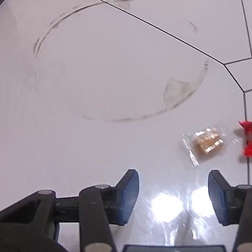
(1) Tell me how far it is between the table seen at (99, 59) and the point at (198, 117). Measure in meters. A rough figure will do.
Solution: 0.13 meters
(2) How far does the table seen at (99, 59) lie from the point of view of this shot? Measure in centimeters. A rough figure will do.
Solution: 29 centimeters
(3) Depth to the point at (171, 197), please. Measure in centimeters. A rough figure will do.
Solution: 21 centimeters
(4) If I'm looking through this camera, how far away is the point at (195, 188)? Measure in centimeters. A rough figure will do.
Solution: 21 centimeters
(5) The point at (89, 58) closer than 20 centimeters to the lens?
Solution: no
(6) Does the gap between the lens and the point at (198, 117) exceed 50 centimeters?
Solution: no
